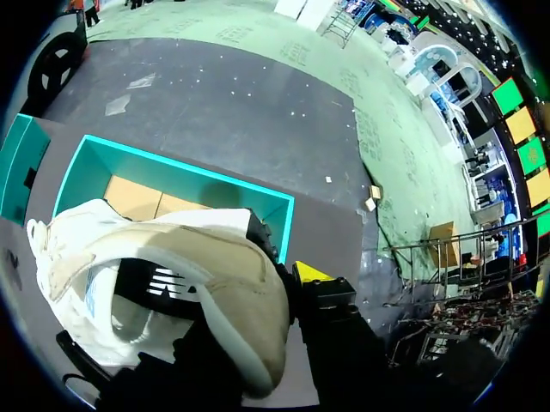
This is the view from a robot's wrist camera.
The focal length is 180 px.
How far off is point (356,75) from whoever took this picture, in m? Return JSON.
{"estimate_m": 2.529}

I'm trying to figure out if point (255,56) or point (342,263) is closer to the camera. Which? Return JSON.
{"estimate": "point (342,263)"}

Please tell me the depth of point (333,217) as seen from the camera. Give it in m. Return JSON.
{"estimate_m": 0.435}

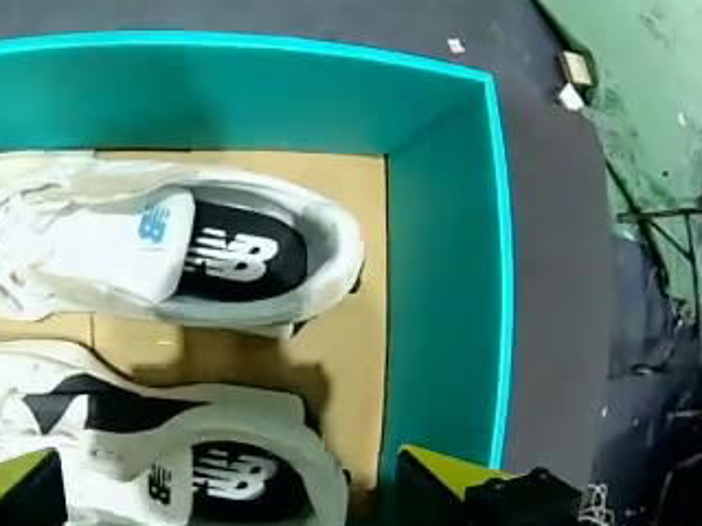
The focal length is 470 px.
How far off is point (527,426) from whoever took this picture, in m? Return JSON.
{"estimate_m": 0.400}

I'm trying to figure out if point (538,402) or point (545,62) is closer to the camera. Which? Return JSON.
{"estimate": "point (538,402)"}

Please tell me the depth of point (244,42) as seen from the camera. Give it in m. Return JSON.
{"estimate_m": 0.183}

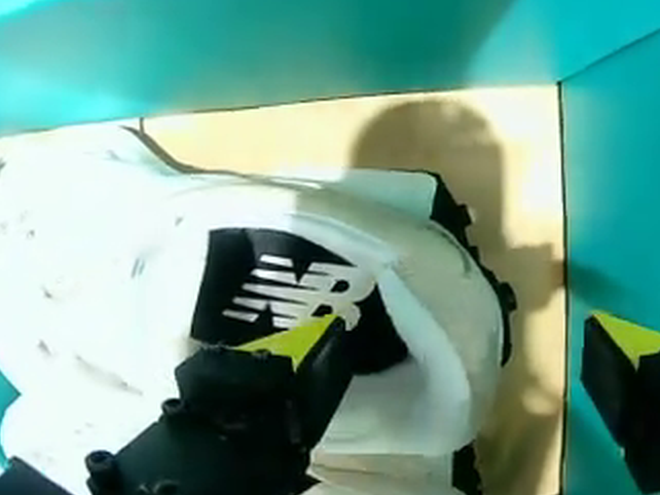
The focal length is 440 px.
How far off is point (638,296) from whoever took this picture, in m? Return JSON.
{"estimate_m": 0.127}

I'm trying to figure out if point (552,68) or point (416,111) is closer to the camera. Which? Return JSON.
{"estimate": "point (552,68)"}

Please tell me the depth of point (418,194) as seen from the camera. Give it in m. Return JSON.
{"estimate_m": 0.188}

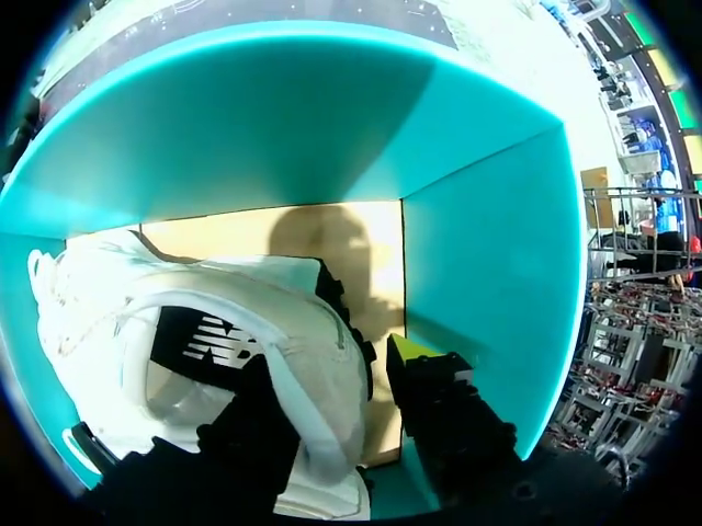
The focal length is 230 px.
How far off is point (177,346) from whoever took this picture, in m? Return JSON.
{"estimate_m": 0.100}

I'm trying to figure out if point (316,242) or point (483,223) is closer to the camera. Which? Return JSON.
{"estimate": "point (483,223)"}

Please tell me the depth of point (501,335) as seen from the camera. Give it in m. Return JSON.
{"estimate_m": 0.079}

